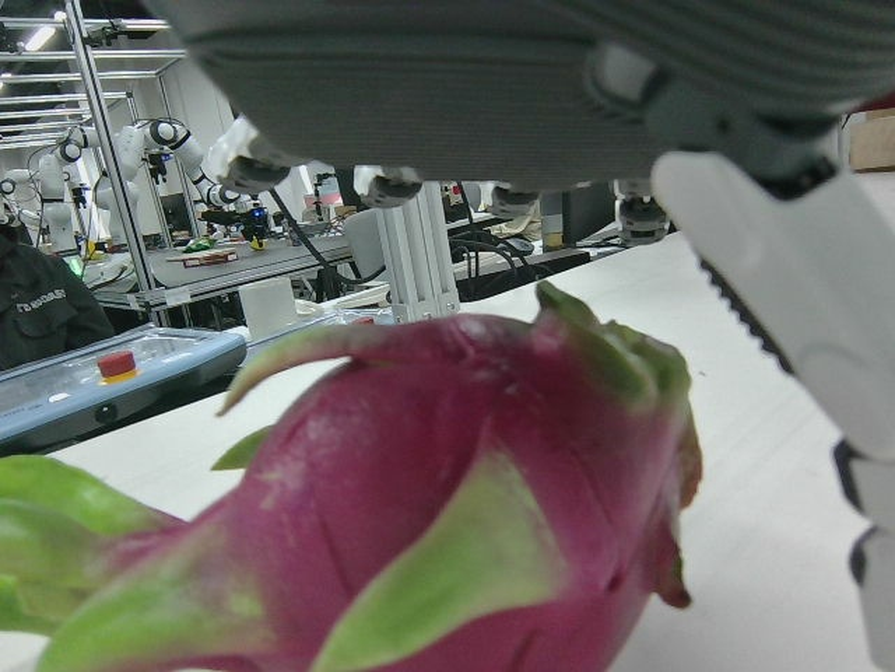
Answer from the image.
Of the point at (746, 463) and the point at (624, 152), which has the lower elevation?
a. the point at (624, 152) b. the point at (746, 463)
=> b
